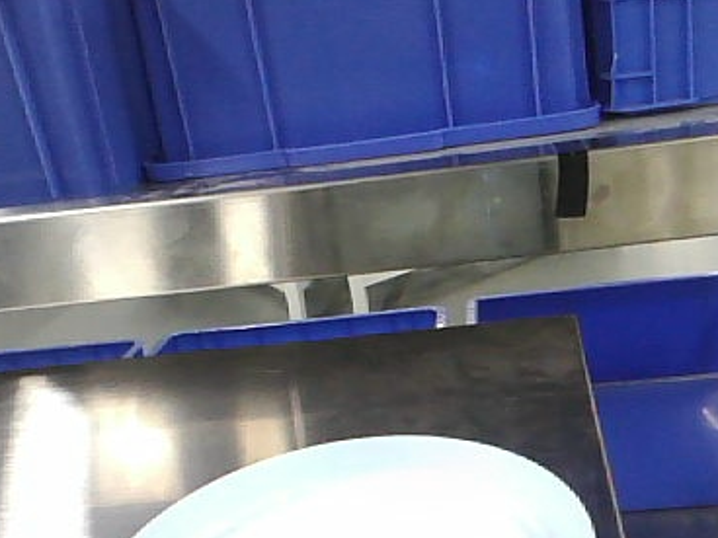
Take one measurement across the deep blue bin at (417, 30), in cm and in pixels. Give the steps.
Real span: about 32.6 cm
Edge pixels: (147, 59), (579, 13)
Span in pixels = sqrt((579 - 147)^2 + (59 - 13)^2) = 434 px
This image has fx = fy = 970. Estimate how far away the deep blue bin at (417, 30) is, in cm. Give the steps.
Depth = focal length * real span / span in pixels = 970 * 32.6 / 434 = 72.9 cm
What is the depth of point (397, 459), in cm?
43.0
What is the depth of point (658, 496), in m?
1.169
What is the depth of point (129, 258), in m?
0.596
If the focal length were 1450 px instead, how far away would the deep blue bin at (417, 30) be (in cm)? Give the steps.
Depth = focal length * real span / span in pixels = 1450 * 32.6 / 434 = 108.9 cm
